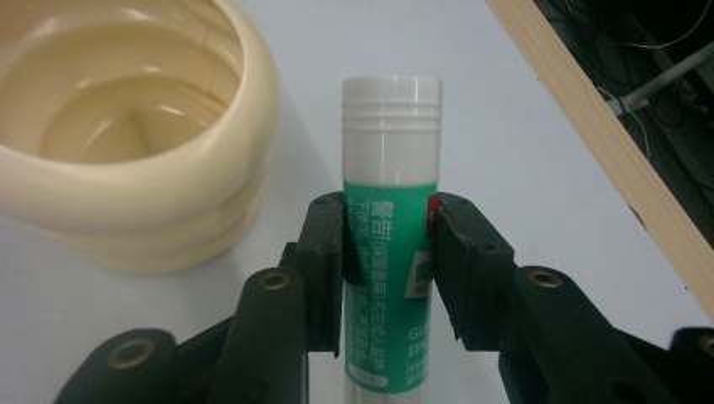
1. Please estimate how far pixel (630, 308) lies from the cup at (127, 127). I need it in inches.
13.5 inches.
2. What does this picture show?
A black gripper is holding a glue stick with a green label over a white tabletop, next to a cream-coloured open container.
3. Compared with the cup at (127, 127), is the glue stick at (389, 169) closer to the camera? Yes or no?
Yes.
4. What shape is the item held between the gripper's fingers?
A cylinder
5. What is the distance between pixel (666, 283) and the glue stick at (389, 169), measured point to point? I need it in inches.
12.0 inches.
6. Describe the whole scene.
A black two-fingered gripper holds a green and white glue stick above a white surface with a light wooden edge. A cream-coloured round container with an open top is on the left. Beyond the edge at the upper right, cables can be seen in a dark area.
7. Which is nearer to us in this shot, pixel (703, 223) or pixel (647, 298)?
Pixel (647, 298).
